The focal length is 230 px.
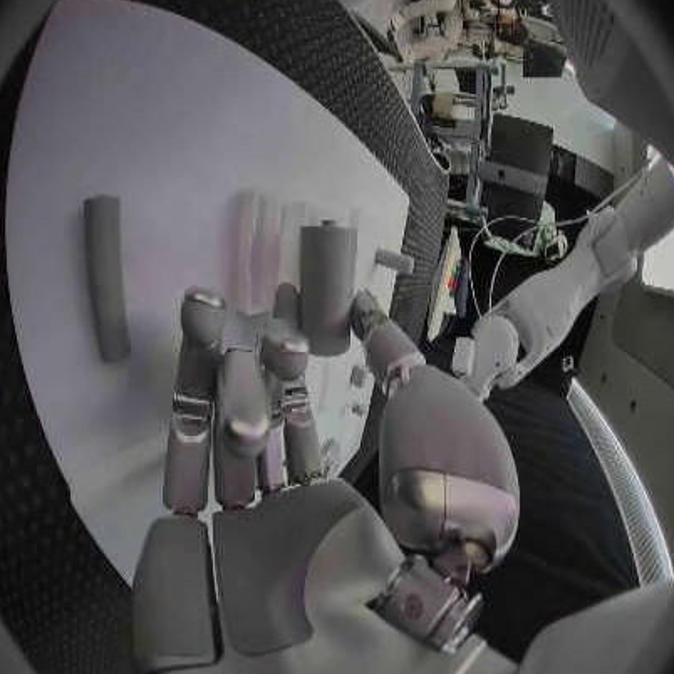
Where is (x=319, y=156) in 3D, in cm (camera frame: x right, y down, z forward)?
(-1.2, -10.5, 14.4)

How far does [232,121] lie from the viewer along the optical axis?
0.289ft

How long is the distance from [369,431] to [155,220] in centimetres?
46.3

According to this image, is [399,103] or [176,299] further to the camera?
[399,103]

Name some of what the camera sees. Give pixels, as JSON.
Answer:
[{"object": "flat grey bar", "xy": [104, 277]}, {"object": "upright grey peg", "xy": [324, 284]}]

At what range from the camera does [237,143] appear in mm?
94

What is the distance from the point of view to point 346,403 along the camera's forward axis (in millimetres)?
295

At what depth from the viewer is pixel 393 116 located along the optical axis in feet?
0.726

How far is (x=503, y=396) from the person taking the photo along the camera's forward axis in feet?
4.387

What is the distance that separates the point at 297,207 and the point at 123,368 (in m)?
0.126

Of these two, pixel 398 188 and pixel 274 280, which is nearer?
pixel 274 280

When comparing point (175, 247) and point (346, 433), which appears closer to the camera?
point (175, 247)

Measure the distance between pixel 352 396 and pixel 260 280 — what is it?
8.49 inches

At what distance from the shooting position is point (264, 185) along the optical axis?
0.377 feet

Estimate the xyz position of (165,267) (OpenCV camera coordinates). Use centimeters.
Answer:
(-7.8, -2.6, 8.3)

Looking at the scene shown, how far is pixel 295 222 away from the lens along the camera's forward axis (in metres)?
0.141

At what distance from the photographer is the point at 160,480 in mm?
98

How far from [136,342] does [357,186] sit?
0.194m
